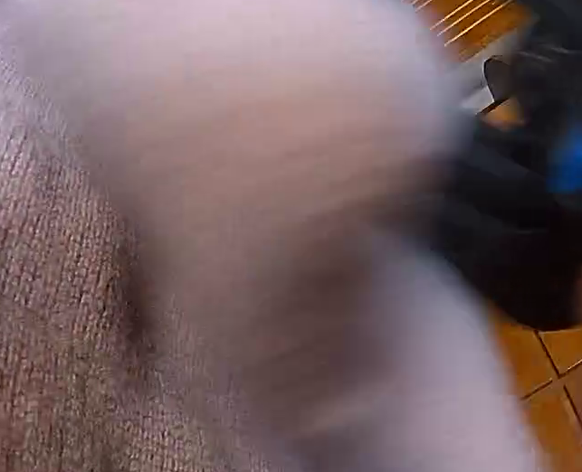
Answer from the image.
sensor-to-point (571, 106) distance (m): 0.09
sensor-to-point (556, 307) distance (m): 0.11
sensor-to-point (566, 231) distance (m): 0.10
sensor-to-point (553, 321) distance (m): 0.12
